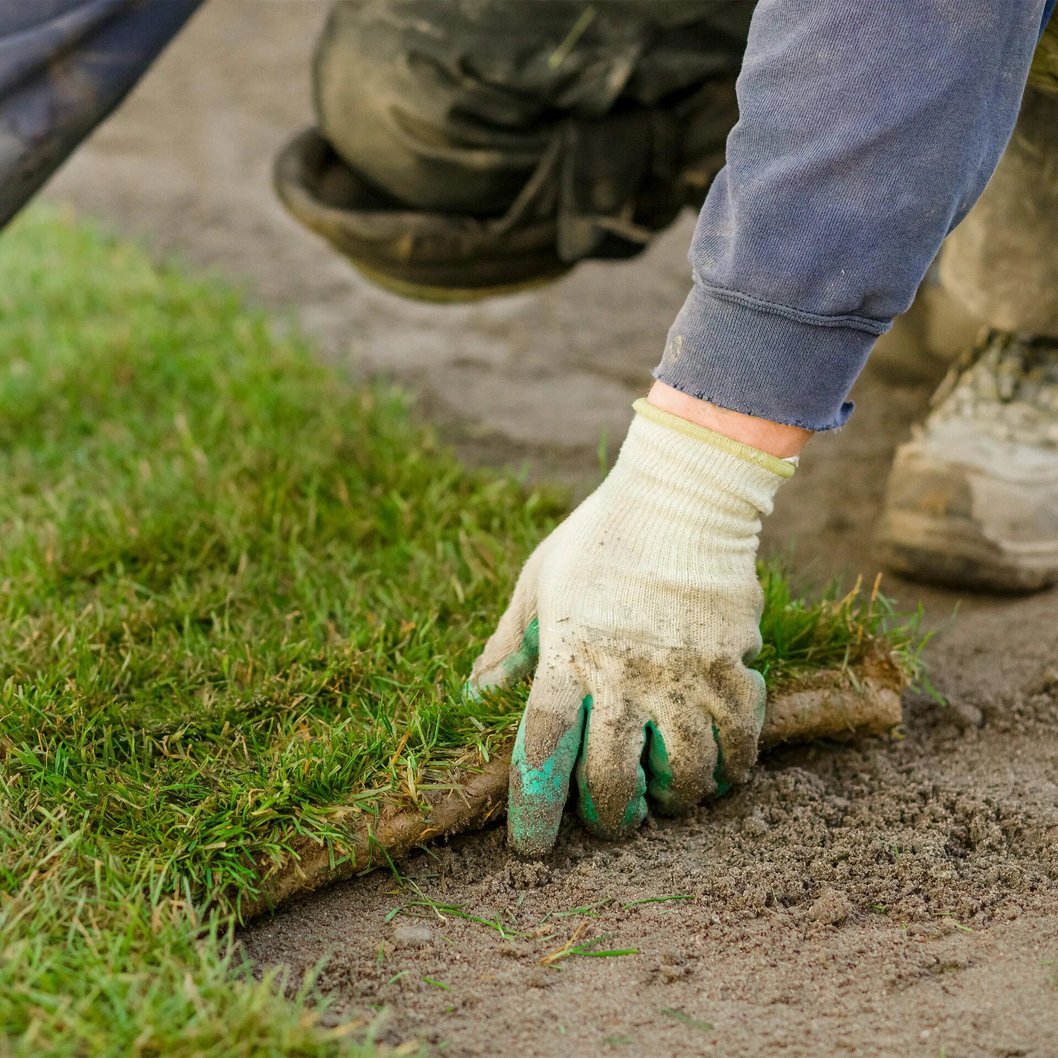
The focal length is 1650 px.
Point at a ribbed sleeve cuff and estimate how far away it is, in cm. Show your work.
Position in the image: (766, 357)
Opposite edges: (667, 342), (859, 371)
Size in the image = √((859 - 667)² + (371 - 342)²) = 194 px
True size ≈ 8.3 cm
Depth = focal length · true size / size in the image = 1650 · 8.3 / 194 = 70.6 cm
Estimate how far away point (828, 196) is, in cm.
66.3
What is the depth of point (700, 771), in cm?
74.6
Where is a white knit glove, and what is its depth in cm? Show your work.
Position in the image: (639, 635)
Opposite edges: (544, 851), (702, 428)
Size in the image = √((702 - 544)² + (851 - 428)²) = 452 px
True size ≈ 20.2 cm
Depth = focal length · true size / size in the image = 1650 · 20.2 / 452 = 73.7 cm
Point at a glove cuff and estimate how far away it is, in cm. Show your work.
Position in the image: (714, 439)
Opposite edges: (632, 405), (793, 473)
Size in the image = √((793 - 632)² + (473 - 405)²) = 175 px
True size ≈ 7.6 cm
Depth = focal length · true size / size in the image = 1650 · 7.6 / 175 = 71.7 cm
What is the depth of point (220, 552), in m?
0.969
